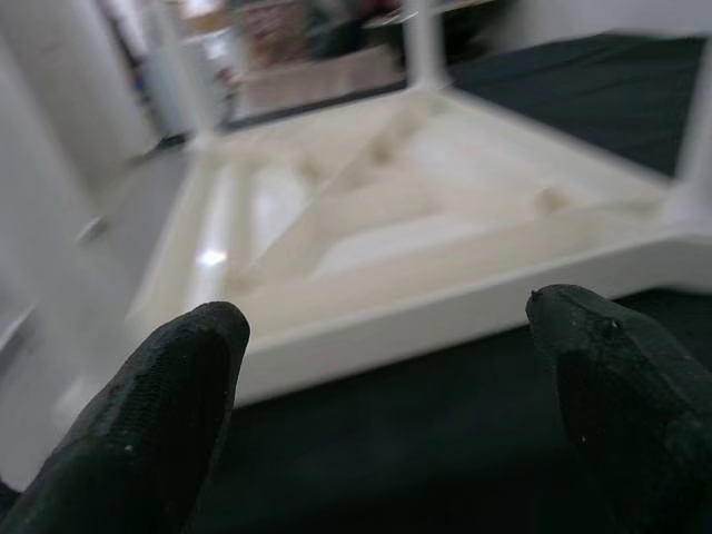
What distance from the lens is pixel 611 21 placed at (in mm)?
832

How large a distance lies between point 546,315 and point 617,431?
27 mm

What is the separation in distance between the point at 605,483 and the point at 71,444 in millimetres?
78

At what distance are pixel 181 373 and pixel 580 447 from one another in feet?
0.222

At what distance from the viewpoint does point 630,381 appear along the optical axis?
65 mm

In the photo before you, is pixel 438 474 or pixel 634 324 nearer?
pixel 634 324

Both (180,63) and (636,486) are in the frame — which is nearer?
(636,486)

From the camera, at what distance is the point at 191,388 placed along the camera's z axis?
7.1 centimetres

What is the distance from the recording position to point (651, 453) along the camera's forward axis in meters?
0.063

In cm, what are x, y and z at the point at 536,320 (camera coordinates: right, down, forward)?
(3.8, 1.1, 9.6)

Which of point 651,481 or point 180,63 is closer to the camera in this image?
point 651,481

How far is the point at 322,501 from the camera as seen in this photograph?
0.187 metres

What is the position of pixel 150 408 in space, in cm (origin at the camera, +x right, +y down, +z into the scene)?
(-2.9, 2.0, 6.5)

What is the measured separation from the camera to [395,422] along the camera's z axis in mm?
206

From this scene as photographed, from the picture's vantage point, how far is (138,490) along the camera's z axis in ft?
0.192

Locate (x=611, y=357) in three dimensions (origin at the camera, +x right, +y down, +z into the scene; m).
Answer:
(0.040, 0.014, 0.070)

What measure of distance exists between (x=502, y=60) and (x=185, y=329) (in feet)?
2.750

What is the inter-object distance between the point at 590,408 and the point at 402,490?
133 millimetres

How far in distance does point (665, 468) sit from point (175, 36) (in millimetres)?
522

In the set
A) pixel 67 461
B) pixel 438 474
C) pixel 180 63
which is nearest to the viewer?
pixel 67 461

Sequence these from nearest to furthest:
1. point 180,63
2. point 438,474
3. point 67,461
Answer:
point 67,461
point 438,474
point 180,63

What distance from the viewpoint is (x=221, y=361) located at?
0.081m

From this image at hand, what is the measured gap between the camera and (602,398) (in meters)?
0.071
